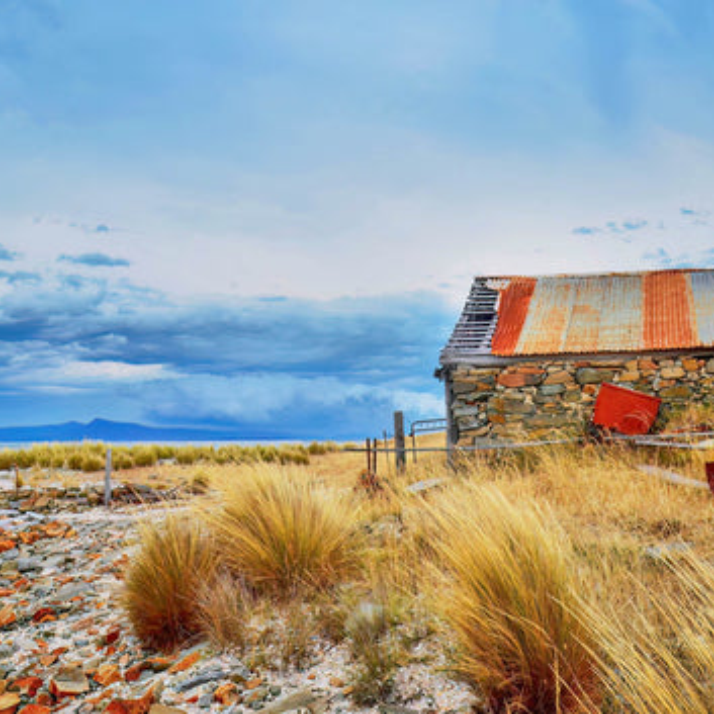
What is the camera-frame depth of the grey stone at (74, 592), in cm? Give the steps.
Edge pixels: (52, 599), (89, 584)
Physical size across the view ≈ 38.4 cm
Size in the image = √((89 − 52)² + (599 − 584)²) = 40 px
Focal length ≈ 620 px
Depth = focal length × physical size ÷ size in the image = 620 × 38.4 ÷ 40 = 595.2 cm
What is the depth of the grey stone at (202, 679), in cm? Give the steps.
Edge pixels: (175, 687), (227, 671)
Physical size across the view ≈ 32.9 cm
Size in the image = √((227 − 175)² + (687 − 671)²) = 54 px
Depth = focal length × physical size ÷ size in the image = 620 × 32.9 ÷ 54 = 377.7 cm
